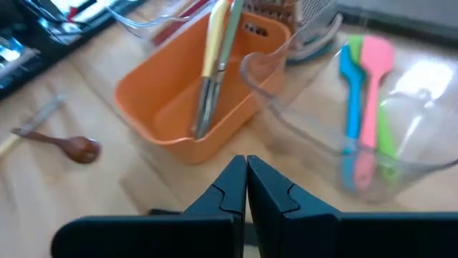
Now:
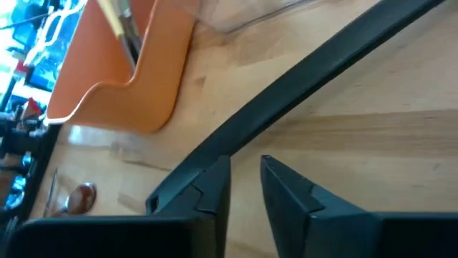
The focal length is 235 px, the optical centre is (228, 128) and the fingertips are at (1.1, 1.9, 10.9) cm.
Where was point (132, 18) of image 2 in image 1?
[222, 71]
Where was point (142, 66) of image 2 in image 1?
[213, 132]
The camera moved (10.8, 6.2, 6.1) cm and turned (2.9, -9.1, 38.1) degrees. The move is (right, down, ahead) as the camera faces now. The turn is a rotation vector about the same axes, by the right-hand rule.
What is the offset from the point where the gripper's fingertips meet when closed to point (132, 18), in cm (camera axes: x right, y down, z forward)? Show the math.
Match in image 1: (222, 71)
Lens distortion: small
Corrected for the turn = (222, 71) rotated by (-2.9, 9.1, -38.1) degrees = (227, 87)
Shift in x = 227 − 132 = 95 px
Pixels from centre = 227 − 228 = -1 px
Depth = (focal length × move right − pixels from centre × move ahead) ÷ shift = (235 × 10.8 − (-1) × 6.1) ÷ 95 = (2538 − (-6.1)) ÷ 95 = 2544.1 ÷ 95 = 26.8 cm
Right of the camera ≈ -11.1 cm
Down from the camera ≈ -12.6 cm
From the fingertips = (right, down, depth) − fingertips = (-11.1, -12.6, 26.8) − (1.1, 1.9, 10.9) = (-12.2, -14.5, 15.9) cm
If I closed now, would that point be between the fingertips? no
